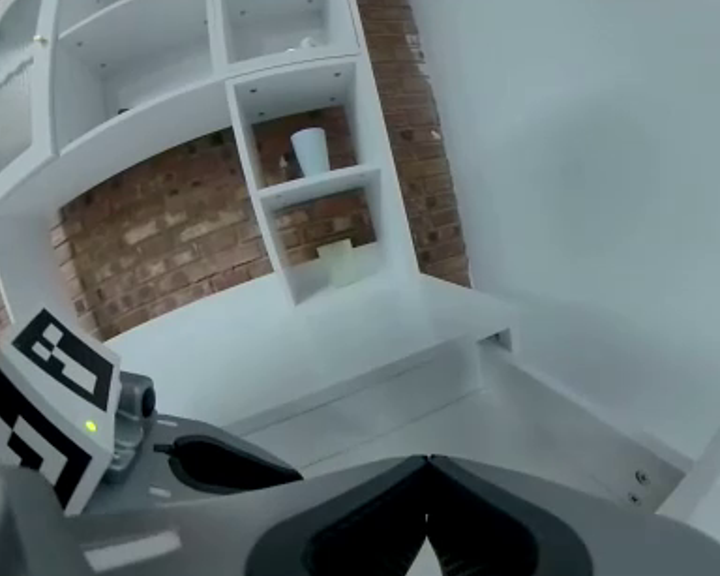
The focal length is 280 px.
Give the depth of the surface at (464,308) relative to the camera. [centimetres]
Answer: Around 37.5 cm.
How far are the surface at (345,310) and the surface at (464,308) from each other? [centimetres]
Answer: Estimated: 22.1 cm.
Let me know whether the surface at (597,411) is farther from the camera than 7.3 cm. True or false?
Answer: true
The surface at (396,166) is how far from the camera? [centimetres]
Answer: I'd estimate 94.3 cm.
